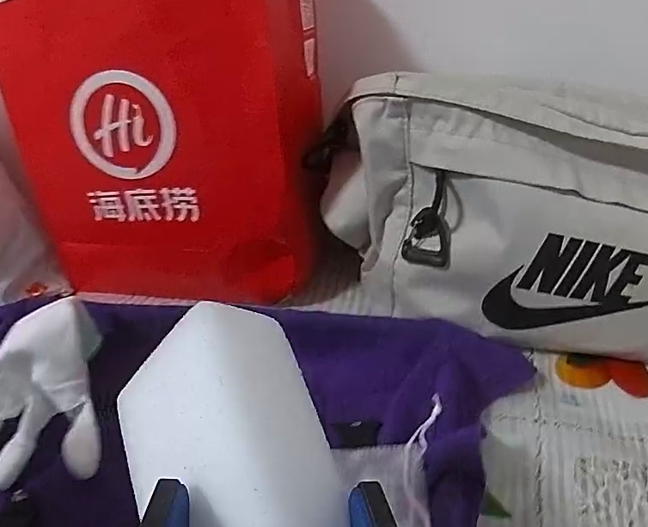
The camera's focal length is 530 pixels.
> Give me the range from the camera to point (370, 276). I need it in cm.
39.5 cm
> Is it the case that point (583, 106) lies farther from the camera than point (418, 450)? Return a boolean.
true
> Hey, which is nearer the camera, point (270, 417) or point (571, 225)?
point (270, 417)
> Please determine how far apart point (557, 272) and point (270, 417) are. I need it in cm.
26.3 cm
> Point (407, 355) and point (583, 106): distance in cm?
21.7 cm
